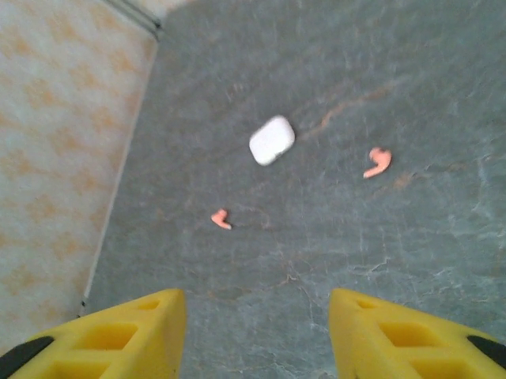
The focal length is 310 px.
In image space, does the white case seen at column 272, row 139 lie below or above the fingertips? above
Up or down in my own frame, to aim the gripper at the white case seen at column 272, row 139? down
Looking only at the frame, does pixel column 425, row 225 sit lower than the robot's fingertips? no
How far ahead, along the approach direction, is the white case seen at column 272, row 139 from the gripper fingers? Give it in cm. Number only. 29.2
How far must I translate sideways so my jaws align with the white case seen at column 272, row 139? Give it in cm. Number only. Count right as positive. 1.9
